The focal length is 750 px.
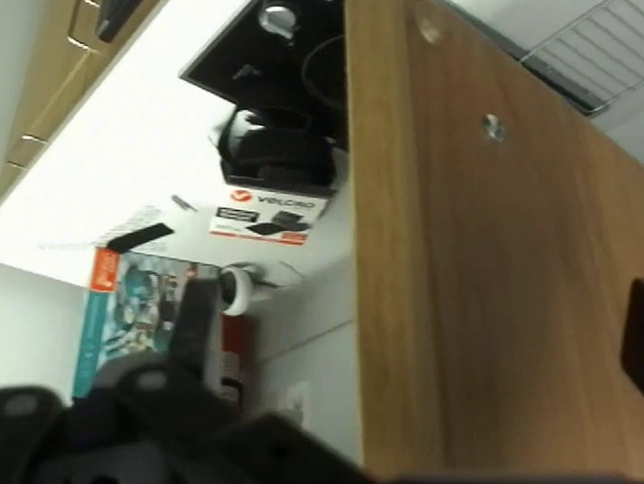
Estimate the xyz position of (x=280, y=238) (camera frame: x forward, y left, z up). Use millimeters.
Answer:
(1249, 71, 6)

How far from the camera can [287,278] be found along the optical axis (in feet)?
4.99

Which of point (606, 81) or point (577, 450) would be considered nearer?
point (577, 450)

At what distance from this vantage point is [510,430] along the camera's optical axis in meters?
0.16

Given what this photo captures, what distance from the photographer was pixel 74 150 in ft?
3.71

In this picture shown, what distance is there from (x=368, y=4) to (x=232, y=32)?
745 millimetres

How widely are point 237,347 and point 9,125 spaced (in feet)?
2.45

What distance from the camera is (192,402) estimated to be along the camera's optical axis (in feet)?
0.36

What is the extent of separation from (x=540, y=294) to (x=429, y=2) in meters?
0.08

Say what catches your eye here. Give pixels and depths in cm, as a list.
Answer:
- door (534, 251): 19.4 cm
- cooktop (290, 26): 89.2 cm

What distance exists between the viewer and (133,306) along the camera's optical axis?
1375 millimetres

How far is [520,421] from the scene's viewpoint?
6.36 inches

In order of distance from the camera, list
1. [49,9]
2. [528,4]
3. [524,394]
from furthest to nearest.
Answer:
1. [49,9]
2. [528,4]
3. [524,394]

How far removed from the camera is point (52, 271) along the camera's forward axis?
1480 millimetres

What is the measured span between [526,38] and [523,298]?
817 millimetres

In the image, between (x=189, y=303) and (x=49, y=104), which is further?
(x=49, y=104)

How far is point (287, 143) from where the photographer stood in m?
1.04

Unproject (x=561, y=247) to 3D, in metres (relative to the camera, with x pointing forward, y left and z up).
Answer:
(0.206, -0.064, -0.001)
